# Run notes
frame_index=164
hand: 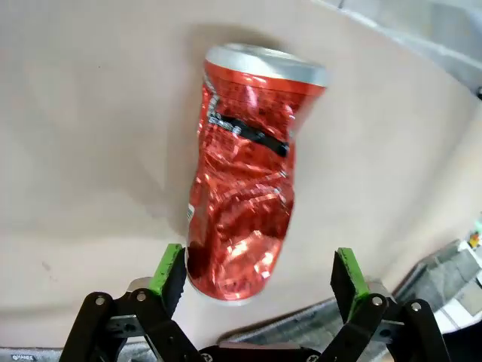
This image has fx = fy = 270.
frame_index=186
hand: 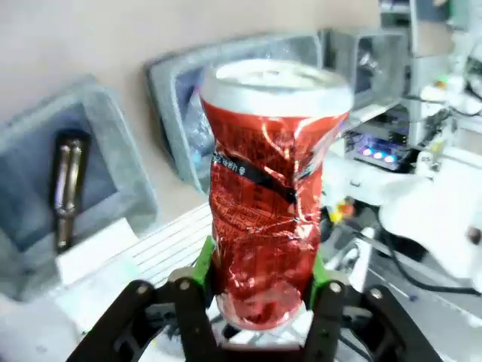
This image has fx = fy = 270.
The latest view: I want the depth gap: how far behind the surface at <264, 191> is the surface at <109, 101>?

17.0 cm

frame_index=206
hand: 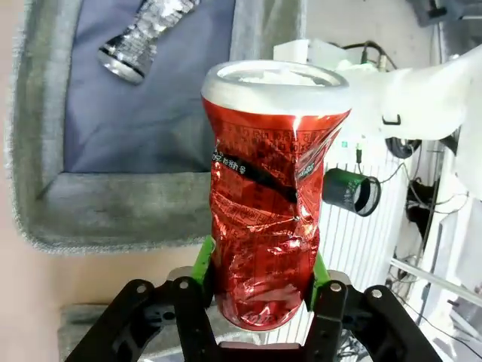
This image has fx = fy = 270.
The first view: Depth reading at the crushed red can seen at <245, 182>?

11.0 cm

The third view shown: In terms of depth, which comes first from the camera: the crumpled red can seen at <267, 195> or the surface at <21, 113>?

the crumpled red can seen at <267, 195>

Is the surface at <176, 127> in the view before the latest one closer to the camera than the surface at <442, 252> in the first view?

yep

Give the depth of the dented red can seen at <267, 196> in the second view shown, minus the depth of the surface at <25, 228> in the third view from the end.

-2.3 cm

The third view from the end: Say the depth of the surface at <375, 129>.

18.4 cm

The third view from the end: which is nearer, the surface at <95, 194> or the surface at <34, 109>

the surface at <34, 109>

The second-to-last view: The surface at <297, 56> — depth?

47.7 cm

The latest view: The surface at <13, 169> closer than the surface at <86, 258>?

yep

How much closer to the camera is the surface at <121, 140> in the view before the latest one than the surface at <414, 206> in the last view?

92.7 cm

